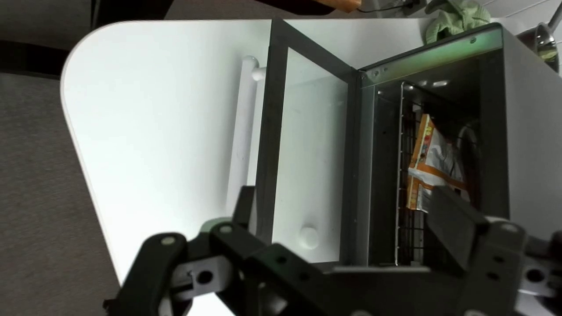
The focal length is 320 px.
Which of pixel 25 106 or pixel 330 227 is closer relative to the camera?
pixel 330 227

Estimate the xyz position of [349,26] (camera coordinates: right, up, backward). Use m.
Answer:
(0.103, 0.208, -0.503)

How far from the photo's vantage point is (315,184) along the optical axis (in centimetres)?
43.0

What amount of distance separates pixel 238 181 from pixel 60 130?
0.84m

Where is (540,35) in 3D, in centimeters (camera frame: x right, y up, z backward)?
(62.5, 30.4, -78.4)

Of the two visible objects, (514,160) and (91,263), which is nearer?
(514,160)

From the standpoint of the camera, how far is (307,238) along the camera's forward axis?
407mm

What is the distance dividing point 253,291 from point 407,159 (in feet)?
1.24

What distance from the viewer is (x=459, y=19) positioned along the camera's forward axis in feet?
2.08

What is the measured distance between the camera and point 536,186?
342 millimetres

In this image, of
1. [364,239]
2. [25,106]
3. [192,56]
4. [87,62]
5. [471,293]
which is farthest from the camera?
[25,106]

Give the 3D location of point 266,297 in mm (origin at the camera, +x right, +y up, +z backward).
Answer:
(-5, -42, -99)

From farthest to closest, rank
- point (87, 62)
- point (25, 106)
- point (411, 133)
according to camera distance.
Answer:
point (25, 106) > point (411, 133) > point (87, 62)

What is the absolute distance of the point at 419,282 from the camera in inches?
3.62

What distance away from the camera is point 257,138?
35.2 cm

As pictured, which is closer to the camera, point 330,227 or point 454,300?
point 454,300

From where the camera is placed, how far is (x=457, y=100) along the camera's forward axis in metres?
0.47

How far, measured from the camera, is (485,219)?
0.414ft

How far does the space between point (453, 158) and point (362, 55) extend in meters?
0.21

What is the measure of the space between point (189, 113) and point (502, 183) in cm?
32.4

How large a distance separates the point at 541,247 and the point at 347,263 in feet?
1.03

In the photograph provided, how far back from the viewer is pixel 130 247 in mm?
304

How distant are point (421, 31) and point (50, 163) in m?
1.00
